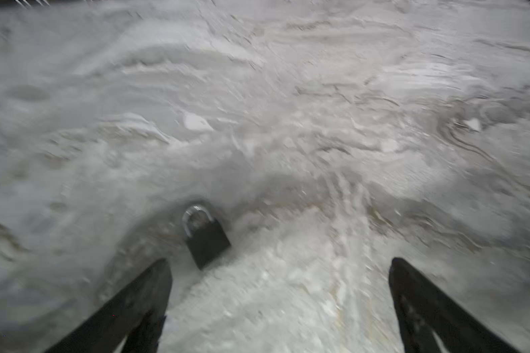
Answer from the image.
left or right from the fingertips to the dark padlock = Left.
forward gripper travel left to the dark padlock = 8.3 cm.
